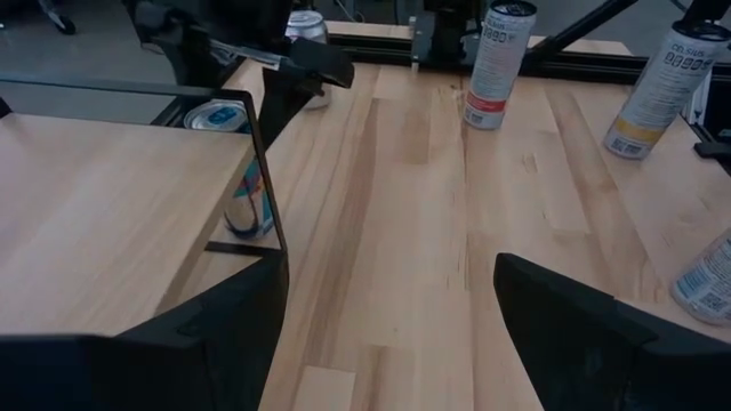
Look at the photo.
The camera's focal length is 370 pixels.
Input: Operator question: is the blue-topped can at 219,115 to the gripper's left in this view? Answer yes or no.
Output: yes
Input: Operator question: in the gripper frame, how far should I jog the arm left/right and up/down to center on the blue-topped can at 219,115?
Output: 12.1 cm to the left / 2.7 cm up
